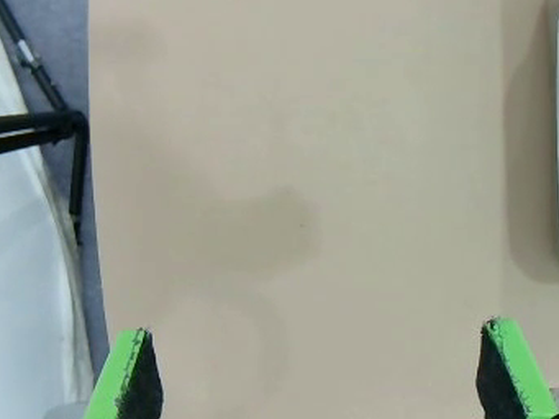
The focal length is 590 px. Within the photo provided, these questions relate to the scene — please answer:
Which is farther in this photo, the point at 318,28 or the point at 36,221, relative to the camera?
the point at 36,221

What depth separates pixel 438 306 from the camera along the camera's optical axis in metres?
0.32

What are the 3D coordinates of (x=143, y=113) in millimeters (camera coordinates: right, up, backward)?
(-69, 47, -292)

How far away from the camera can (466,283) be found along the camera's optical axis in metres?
0.32

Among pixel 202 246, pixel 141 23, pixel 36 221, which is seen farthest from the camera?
pixel 36 221

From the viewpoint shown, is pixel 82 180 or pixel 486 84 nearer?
pixel 486 84

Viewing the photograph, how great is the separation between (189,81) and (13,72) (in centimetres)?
92.1

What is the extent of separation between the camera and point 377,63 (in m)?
0.29

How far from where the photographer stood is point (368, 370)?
32.4cm

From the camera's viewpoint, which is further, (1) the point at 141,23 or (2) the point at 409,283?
(2) the point at 409,283

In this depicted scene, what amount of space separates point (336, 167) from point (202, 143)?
6.9 cm

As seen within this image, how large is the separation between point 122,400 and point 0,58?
109.7 cm

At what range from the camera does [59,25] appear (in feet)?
3.45

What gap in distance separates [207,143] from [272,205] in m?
0.05

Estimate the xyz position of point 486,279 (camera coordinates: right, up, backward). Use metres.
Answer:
(0.114, -0.040, -0.315)

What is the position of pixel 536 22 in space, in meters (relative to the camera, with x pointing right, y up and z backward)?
(0.136, 0.100, -0.286)

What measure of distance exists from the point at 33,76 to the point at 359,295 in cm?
96.4

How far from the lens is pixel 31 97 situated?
3.552ft

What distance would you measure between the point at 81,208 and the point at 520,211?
0.91m

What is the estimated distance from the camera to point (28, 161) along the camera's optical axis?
104.6 cm

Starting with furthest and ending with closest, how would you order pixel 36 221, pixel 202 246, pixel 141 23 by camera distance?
pixel 36 221
pixel 202 246
pixel 141 23

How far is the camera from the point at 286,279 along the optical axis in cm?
31.2

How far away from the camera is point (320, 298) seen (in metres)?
0.31
